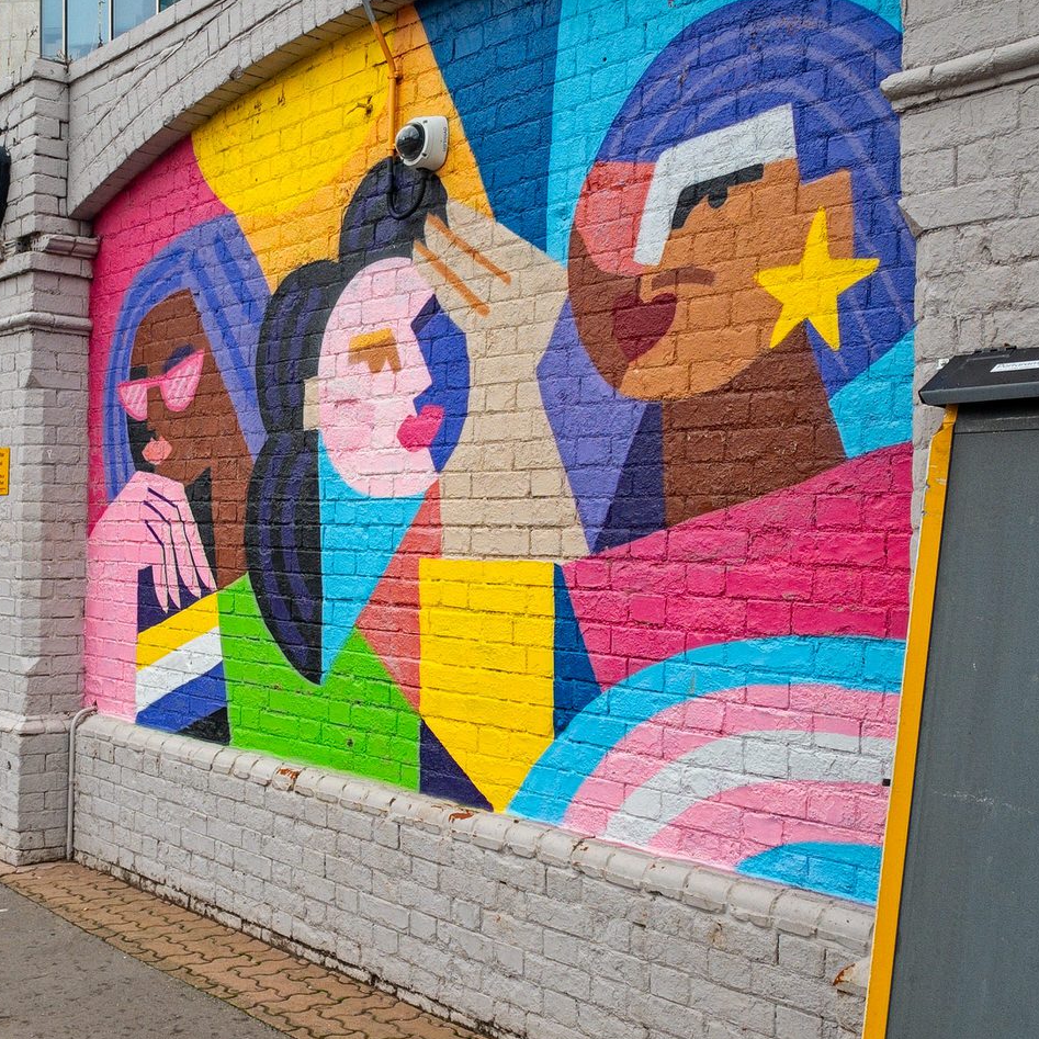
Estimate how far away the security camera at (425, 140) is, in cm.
533.6
